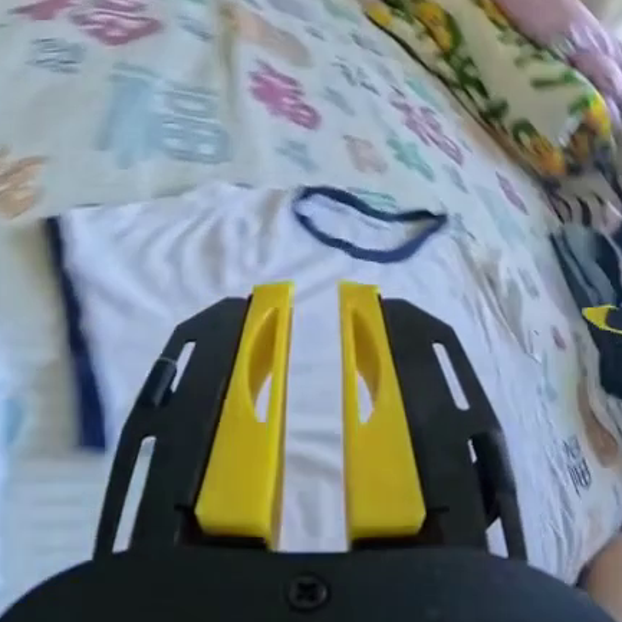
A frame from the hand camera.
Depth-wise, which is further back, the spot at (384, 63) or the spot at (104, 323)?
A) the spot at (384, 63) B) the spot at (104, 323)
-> A)
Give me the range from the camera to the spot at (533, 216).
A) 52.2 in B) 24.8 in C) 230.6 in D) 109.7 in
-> A)
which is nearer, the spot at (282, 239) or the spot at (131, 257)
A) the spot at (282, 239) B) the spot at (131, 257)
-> B)
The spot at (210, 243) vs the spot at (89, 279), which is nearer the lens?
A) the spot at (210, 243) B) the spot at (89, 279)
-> B)
